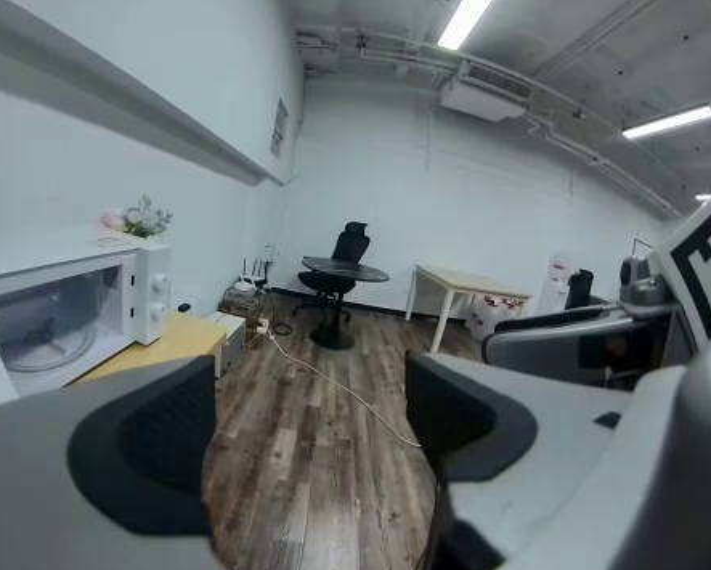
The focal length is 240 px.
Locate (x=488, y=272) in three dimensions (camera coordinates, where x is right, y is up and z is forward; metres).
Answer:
(1.867, 0.132, 3.299)

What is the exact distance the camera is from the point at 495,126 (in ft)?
9.376

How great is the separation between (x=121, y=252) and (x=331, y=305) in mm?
2456

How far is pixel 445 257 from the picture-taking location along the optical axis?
125.54 inches

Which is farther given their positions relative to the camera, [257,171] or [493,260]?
[493,260]

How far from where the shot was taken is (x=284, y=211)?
112.62 inches

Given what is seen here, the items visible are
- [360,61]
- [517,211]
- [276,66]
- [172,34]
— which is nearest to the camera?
[172,34]

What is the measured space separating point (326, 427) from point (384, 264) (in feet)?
7.163

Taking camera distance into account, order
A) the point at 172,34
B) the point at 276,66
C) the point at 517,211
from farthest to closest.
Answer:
the point at 517,211 > the point at 276,66 > the point at 172,34

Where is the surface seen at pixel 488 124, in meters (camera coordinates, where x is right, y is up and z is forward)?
(1.996, 2.159, 2.846)

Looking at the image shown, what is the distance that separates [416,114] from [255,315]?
3121mm

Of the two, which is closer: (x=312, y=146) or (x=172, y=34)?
(x=172, y=34)

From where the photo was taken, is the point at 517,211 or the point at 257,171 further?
the point at 517,211

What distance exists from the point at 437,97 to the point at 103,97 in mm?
3633

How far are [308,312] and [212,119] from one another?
7.293 ft

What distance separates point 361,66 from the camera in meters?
2.371

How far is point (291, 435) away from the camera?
1165 mm

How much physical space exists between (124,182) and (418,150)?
314.2 centimetres

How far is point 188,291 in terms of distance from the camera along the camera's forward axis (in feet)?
4.375

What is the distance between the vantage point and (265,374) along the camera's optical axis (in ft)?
5.116

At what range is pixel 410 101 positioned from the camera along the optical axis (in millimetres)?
2687

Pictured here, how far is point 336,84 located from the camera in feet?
8.310

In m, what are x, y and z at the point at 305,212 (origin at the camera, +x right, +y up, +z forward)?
(-0.613, 0.905, 2.895)
